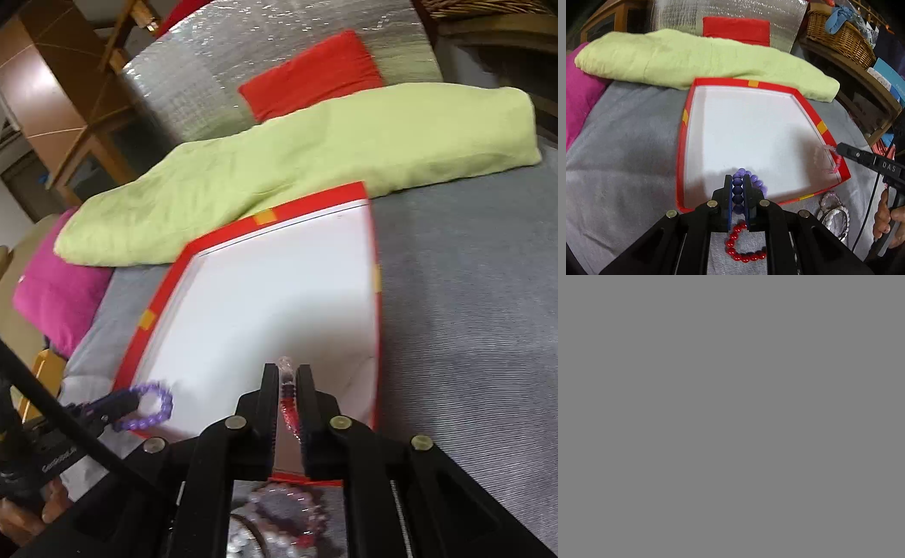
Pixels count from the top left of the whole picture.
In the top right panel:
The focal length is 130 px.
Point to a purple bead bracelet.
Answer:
(738,188)

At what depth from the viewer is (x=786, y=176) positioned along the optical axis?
0.558ft

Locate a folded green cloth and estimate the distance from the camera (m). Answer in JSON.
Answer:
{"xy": [693, 61], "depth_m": 0.232}

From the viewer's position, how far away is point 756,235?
0.12 meters

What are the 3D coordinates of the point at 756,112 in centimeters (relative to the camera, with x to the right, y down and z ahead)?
(4.0, -6.4, 24.5)

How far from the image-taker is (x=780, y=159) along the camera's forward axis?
18.6 cm

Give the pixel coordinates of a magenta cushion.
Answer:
(581, 95)

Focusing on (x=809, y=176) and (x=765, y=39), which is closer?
(x=809, y=176)

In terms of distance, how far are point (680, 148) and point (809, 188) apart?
186mm

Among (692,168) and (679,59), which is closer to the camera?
(692,168)

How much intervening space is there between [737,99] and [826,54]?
71.2 centimetres

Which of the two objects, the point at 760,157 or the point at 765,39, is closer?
the point at 760,157

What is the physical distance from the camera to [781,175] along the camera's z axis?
17.1cm

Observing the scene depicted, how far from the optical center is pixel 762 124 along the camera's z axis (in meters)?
0.23

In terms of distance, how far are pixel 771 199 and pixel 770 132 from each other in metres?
0.11

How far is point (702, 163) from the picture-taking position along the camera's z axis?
161 millimetres

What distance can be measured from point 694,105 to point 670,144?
0.306 ft

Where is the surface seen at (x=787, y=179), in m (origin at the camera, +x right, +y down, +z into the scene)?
(0.072, 0.048, 0.168)

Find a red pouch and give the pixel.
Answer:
(738, 29)

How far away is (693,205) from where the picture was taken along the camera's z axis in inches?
4.99

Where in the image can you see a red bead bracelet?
(742, 247)

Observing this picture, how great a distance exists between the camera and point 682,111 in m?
0.22
